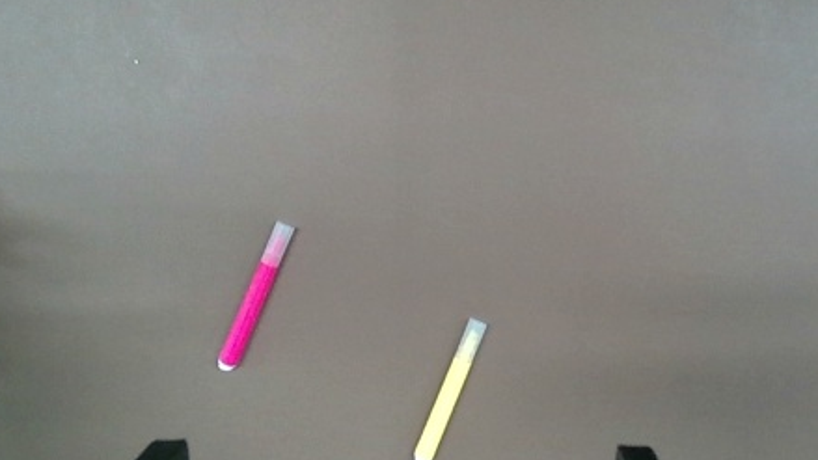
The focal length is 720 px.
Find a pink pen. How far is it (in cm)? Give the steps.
Pixel: (239, 336)
Endpoints: (225, 369), (286, 223)
Size in the image = sqrt((286 - 225)^2 + (369 - 223)^2) = 158 px
True size ≈ 13.3 cm
Distance from the camera = focal length * true size / size in the image = 720 * 13.3 / 158 = 60.6 cm
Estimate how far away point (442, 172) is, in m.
0.595
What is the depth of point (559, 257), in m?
0.602
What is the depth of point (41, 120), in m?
0.585
